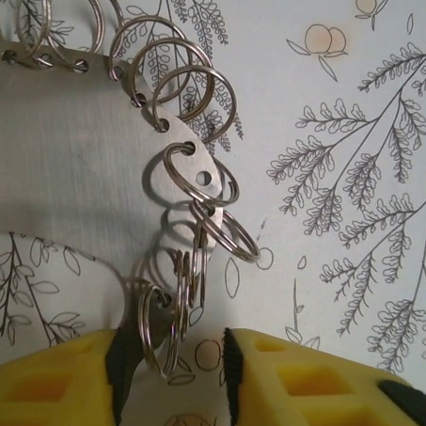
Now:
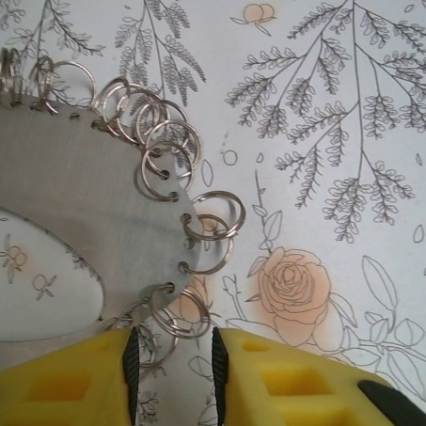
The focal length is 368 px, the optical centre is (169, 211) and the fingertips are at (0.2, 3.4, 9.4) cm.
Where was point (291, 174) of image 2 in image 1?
[338, 289]
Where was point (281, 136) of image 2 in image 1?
[332, 235]
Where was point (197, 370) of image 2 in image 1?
out of view
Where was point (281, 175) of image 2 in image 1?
[325, 289]
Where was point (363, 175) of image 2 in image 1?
[419, 297]
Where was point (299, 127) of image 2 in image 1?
[355, 224]
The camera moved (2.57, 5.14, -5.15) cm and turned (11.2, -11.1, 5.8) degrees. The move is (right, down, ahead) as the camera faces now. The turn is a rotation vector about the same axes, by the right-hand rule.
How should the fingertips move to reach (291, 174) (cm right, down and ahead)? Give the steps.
Match in image 1: (338, 289)
Lens distortion: small
With the camera's turn undone = (338, 289) rotated by (-11.2, 11.1, -5.8) degrees = (462, 359)
Shift in y = 359 - 174 = 185 px
Pixels from centre = 359 - 211 = 148 px
Depth = (focal length × move down - pixels from centre × move ahead) / shift = (368 × 5.14 - 148 × (-5.15)) / 185 = (1891.52 - (-762.2)) / 185 = 2653.72 / 185 = 14.3 cm
Right of the camera = (x - centre x) × depth / focal length = (291 - 169) × 14.3 / 368 = 4.7 cm
Down from the camera = (y - centre y) × depth / focal length = (174 - 211) × 14.3 / 368 = -1.4 cm
Offset = (right, down, depth) - fingertips = (4.7, -1.4, 14.3) - (0.2, 3.4, 9.4) = (4.5, -4.8, 4.9) cm
Is that point where the fingertips would close? no
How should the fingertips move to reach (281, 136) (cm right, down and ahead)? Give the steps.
Match in image 1: (332, 235)
Lens distortion: small
With the camera's turn undone = (332, 235) rotated by (-11.2, 11.1, -5.8) degrees = (439, 293)
Shift in x = 439 - 281 = 158 px
Pixels from centre = 439 - 169 = 270 px
Depth = (focal length × move right - pixels from centre × move ahead) / shift = (368 × 2.57 - 270 × (-5.15)) / 158 = (945.76 - (-1390.5)) / 158 = 2336.26 / 158 = 14.8 cm
Right of the camera = (x - centre x) × depth / focal length = (281 - 169) × 14.8 / 368 = 4.5 cm
Down from the camera = (y - centre y) × depth / focal length = (136 - 211) × 14.8 / 368 = -3.0 cm
Offset = (right, down, depth) - fingertips = (4.5, -3.0, 14.8) - (0.2, 3.4, 9.4) = (4.3, -6.4, 5.4) cm
Is that point where the fingertips would close? no
